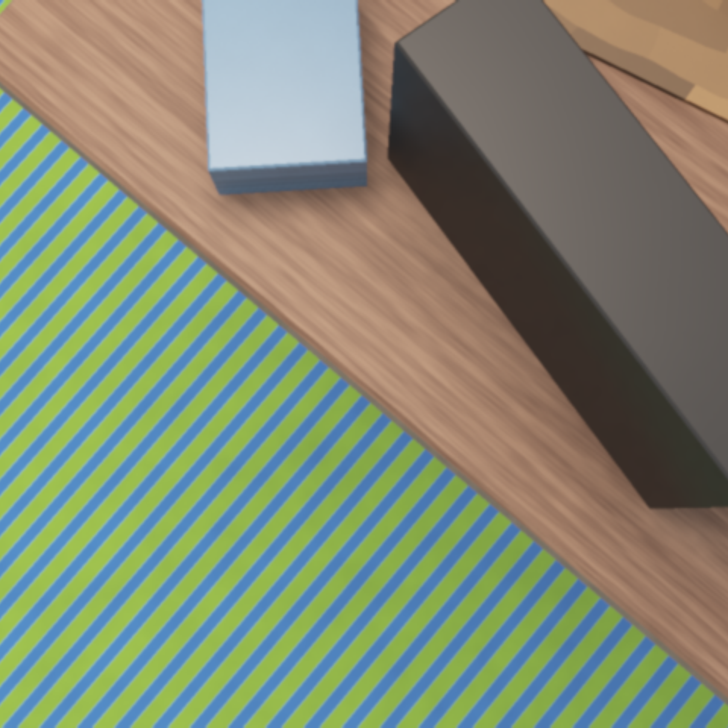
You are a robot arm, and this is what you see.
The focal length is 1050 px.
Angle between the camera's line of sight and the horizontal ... 82°
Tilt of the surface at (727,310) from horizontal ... 0°
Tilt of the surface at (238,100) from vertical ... 90°
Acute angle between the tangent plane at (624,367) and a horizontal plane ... 90°
